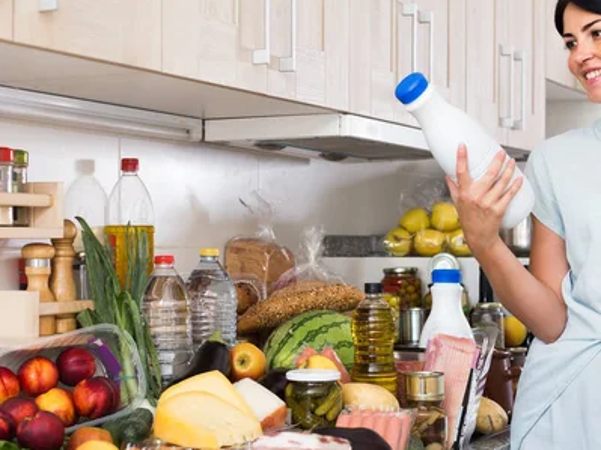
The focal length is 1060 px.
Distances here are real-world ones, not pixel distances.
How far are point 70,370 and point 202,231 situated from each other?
0.68m

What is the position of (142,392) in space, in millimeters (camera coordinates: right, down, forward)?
(-263, 278, 1771)

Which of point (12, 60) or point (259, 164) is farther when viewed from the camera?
point (259, 164)

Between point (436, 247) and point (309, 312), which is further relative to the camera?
point (436, 247)

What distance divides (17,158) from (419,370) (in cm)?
83

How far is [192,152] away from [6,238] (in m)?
0.69

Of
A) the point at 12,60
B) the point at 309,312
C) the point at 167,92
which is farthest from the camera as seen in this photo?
the point at 309,312

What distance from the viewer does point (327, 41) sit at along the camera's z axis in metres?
2.00

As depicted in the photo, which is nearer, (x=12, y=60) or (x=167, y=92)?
(x=12, y=60)

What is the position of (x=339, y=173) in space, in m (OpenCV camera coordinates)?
(0.11, -0.14, 2.97)

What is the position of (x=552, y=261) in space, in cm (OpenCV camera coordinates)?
(46, 7, 193)

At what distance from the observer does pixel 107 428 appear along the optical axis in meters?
1.63

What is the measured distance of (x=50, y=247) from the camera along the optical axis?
1796mm

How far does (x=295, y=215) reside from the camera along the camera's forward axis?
9.06 ft

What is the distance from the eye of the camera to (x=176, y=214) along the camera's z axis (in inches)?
90.1

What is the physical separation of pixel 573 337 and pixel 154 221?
876 millimetres

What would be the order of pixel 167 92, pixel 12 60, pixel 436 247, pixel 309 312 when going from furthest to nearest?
1. pixel 436 247
2. pixel 309 312
3. pixel 167 92
4. pixel 12 60

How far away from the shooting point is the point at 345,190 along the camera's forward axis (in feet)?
9.86

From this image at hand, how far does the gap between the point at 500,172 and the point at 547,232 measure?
0.47 m

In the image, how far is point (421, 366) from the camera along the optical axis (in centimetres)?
203

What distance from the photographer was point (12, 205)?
170cm

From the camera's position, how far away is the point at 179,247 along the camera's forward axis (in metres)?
2.29

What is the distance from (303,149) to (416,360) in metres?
0.69
